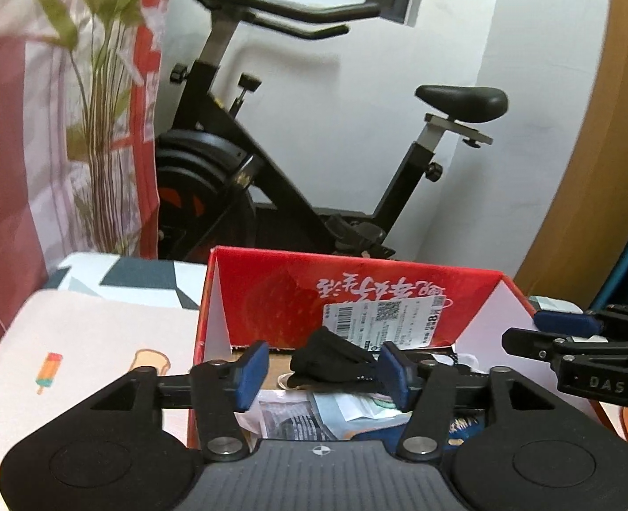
What is the distance between the camera and the surface at (x=515, y=204) (centimeters)? Reply in plain English.
The distance from the camera to the surface at (x=515, y=204) comes out to 75 centimeters.
distance from camera to the surface at (x=451, y=243) (centimeters)? Reply in plain English.
Seen from the camera, the surface at (x=451, y=243) lies at a depth of 107 centimeters.
Which sits closer to the camera, the surface at (x=129, y=43) or the surface at (x=187, y=181), in this frame? Reply in plain English.
The nearer to the camera, of the surface at (x=129, y=43) and the surface at (x=187, y=181), is the surface at (x=129, y=43).
